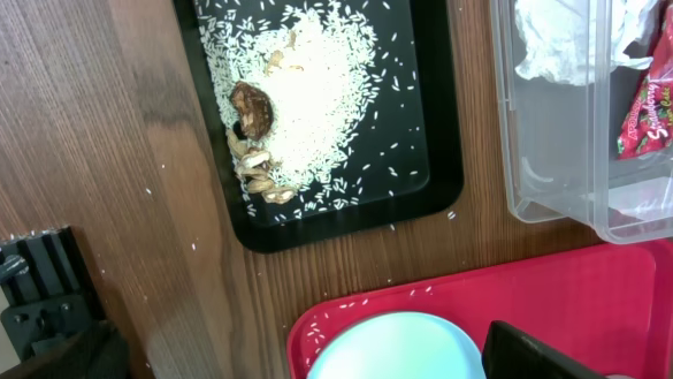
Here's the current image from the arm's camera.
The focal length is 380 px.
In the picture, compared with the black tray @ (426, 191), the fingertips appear lower.
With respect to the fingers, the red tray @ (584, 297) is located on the right.
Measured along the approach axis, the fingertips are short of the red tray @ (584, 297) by 245 mm.
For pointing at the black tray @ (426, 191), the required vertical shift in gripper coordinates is down.
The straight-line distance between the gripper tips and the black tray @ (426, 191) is 272 mm.
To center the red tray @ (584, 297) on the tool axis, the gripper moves 301 mm right and 189 mm down.
